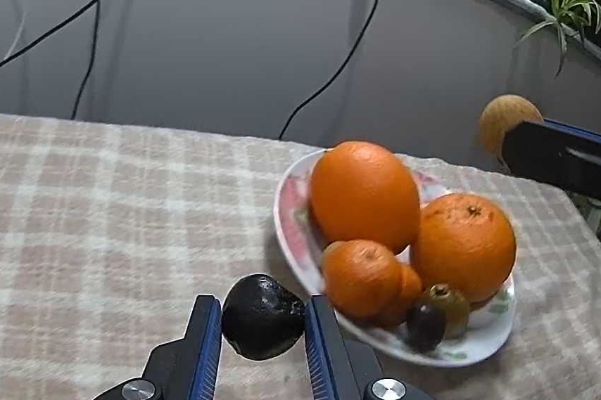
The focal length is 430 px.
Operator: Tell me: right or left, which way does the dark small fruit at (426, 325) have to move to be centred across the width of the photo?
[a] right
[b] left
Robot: b
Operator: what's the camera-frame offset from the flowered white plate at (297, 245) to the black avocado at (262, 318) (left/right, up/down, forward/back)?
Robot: Left 19 mm; down 7 mm; back 123 mm.
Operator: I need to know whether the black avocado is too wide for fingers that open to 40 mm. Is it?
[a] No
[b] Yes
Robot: a
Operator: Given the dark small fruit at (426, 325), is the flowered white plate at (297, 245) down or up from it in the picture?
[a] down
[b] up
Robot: b
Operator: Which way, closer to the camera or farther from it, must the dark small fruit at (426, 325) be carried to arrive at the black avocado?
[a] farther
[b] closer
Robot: b
